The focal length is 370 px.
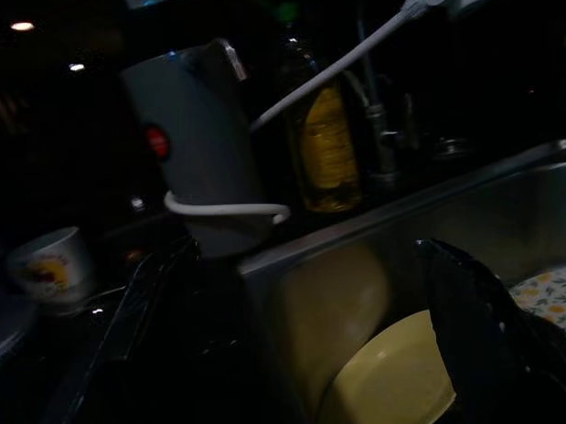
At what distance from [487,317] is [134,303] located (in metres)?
0.069

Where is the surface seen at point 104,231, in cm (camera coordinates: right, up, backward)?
(-25.4, -2.8, -52.9)

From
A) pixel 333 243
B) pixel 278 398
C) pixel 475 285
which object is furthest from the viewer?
pixel 333 243

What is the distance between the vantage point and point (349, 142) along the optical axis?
0.482m

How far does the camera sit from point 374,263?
1.621 ft

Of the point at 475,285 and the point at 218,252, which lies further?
the point at 218,252

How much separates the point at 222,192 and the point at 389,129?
0.256m

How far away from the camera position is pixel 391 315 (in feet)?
1.734

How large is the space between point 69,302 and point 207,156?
0.819ft

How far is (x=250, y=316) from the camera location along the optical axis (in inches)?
13.21

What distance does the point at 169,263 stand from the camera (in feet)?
0.278

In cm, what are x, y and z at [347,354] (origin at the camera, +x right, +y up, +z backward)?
(8.6, -19.0, -50.0)

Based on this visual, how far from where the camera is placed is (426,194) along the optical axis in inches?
20.07

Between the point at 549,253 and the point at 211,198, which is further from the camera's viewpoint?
the point at 549,253

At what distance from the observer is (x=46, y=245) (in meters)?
0.453

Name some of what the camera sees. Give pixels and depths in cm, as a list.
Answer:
- yellow plate (389, 384): 44.1 cm

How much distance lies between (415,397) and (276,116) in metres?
0.365

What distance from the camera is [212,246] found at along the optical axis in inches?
17.98
